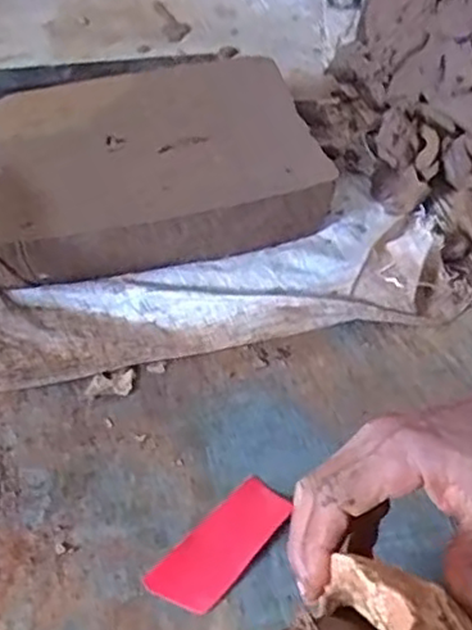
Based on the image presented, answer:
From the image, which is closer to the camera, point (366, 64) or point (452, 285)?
point (452, 285)

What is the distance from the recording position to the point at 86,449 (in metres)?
0.56

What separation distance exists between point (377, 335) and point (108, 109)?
372 millimetres

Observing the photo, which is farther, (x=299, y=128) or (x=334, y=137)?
(x=334, y=137)

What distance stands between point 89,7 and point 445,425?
3.258 ft

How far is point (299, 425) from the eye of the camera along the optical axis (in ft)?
1.87

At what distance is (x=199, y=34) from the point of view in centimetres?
102.7

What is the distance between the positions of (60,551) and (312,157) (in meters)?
0.43

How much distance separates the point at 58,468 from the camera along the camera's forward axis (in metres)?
0.55

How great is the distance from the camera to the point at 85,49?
102.4 cm

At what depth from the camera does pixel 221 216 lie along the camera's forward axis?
66.0cm

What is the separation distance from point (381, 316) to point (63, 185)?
0.32 m

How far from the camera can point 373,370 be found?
60.6 centimetres

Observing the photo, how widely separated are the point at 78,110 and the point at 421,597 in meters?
0.64

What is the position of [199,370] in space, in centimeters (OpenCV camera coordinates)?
(-3.1, 4.7, 61.0)

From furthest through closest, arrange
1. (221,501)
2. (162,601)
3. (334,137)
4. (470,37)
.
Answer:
(334,137), (470,37), (221,501), (162,601)

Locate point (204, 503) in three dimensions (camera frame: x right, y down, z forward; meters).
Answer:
(-0.023, 0.139, 0.523)

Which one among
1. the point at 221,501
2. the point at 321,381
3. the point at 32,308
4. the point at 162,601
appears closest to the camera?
the point at 162,601

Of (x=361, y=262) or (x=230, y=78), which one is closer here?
(x=361, y=262)

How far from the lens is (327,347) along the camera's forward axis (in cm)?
62.9

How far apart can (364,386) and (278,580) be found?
0.18 m

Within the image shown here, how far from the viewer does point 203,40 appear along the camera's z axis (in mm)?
1015

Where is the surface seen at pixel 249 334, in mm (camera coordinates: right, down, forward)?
(12, 17, 629)
